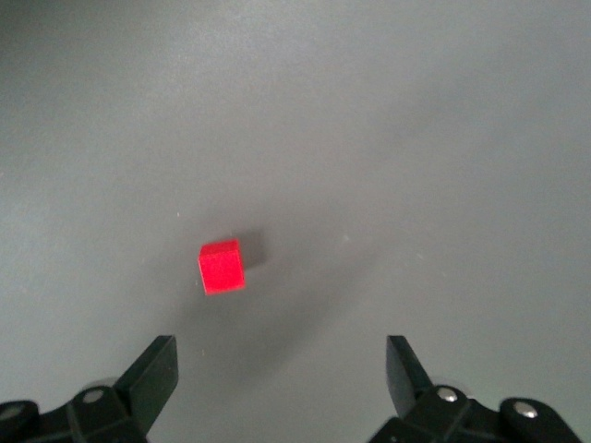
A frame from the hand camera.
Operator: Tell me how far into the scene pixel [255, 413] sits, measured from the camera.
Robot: About 38.7 centimeters
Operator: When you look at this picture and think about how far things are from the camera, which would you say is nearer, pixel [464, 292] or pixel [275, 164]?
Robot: Pixel [275, 164]
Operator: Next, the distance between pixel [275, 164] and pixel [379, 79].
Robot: About 12.0 centimeters
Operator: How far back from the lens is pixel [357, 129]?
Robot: About 32.8 centimeters
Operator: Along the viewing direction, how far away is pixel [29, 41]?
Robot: About 27.2 centimeters
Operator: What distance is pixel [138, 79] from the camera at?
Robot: About 29.0 centimeters
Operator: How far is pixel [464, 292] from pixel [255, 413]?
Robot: About 26.5 centimeters
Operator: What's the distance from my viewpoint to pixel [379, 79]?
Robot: About 32.0 centimeters
